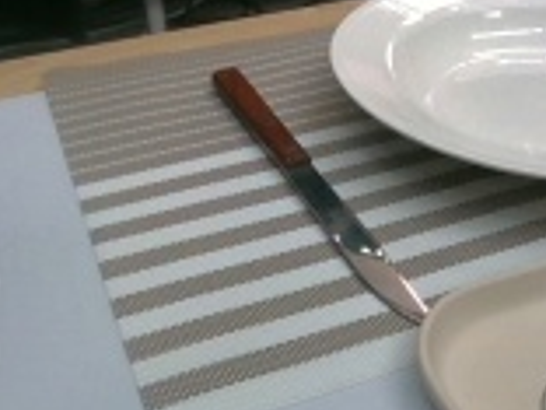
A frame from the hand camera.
The point at <103, 50> is further than the point at <488, 376> by how much? In millimeters, please. Answer in a sentence.
The depth of the point at <103, 50> exceeds that of the point at <488, 376> by 264 millimetres.
The point at <99, 176> is further than the point at <36, 285> by how much? In millimeters, please. Answer in a sentence.
The depth of the point at <99, 176> exceeds that of the point at <36, 285> by 57 millimetres.
The point at <239, 82> is further than the point at <96, 240> by how much? In millimeters, please. Answer in a sentence.
The depth of the point at <239, 82> exceeds that of the point at <96, 240> by 83 millimetres.
Estimate depth: the point at <54, 19>. In millimeters, please. Answer in a sentence.
The estimated depth of the point at <54, 19> from the camera is 1724 millimetres.
